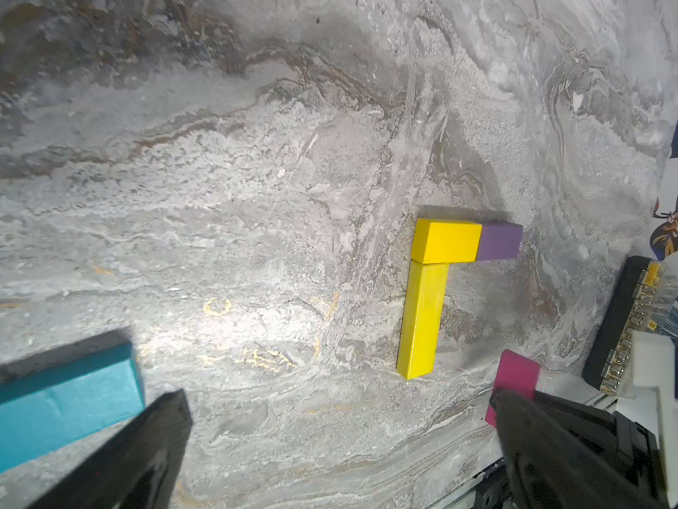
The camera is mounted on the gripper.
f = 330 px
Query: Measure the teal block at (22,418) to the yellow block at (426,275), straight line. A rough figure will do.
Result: ~0.23 m
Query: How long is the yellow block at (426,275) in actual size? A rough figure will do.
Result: ~0.09 m
